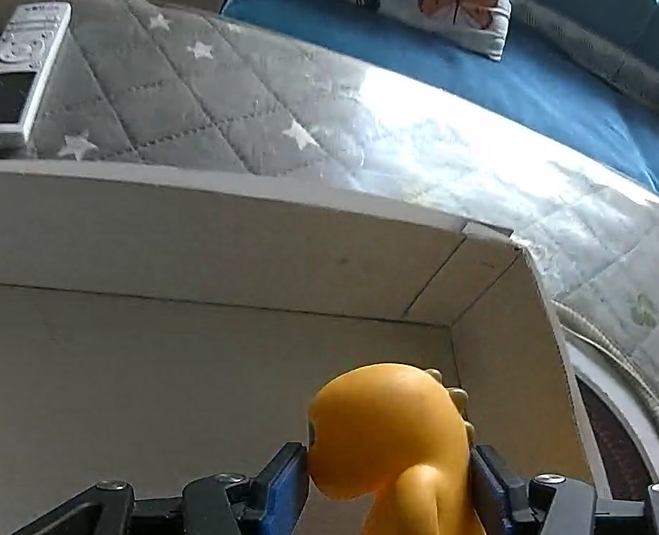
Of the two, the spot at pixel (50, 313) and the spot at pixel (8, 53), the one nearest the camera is the spot at pixel (50, 313).
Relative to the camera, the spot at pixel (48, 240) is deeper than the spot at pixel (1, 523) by 4 cm.
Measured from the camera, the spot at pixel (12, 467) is 17 cm away.
